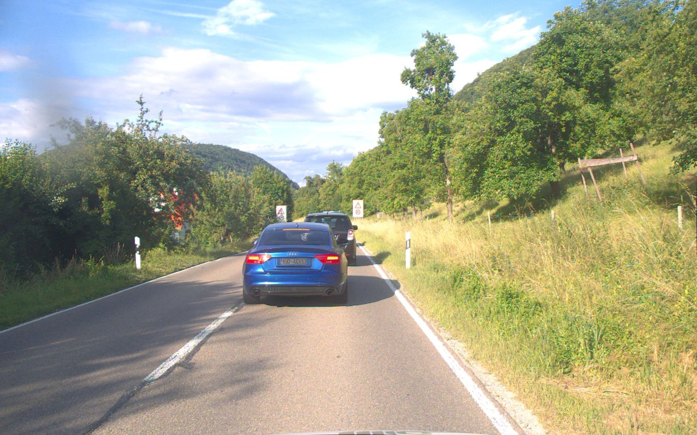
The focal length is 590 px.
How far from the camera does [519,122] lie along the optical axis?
76.2 ft

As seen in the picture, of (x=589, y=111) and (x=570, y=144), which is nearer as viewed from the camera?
(x=589, y=111)

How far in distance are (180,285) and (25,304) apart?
387 centimetres

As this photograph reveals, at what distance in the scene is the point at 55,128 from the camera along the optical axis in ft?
84.6

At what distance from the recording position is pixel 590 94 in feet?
87.2

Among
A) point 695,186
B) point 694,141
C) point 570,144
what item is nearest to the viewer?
point 694,141

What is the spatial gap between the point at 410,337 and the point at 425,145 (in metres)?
22.9

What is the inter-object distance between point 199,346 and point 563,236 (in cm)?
807

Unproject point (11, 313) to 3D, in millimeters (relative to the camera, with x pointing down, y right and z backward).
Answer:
(1501, -5403, -9227)

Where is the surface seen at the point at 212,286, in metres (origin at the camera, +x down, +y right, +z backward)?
(1.55, -3.19, -13.15)

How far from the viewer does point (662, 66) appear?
12.3 m

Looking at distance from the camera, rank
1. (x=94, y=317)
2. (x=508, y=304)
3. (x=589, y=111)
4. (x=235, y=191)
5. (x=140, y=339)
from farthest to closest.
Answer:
(x=235, y=191) > (x=589, y=111) > (x=94, y=317) > (x=508, y=304) > (x=140, y=339)

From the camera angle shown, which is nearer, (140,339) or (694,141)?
(140,339)

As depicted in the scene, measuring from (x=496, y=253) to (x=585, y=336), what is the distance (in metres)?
7.87

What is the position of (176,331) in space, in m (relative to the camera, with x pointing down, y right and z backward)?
(1.50, -2.40, -7.89)

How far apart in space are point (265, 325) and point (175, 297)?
3.62m

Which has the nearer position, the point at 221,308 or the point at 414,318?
the point at 414,318

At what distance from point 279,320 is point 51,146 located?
63.2 ft

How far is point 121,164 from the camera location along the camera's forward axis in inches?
1029

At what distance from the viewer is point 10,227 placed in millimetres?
17020

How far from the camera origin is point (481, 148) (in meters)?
25.4

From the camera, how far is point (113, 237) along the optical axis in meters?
20.1

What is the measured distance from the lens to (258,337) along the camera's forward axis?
294 inches
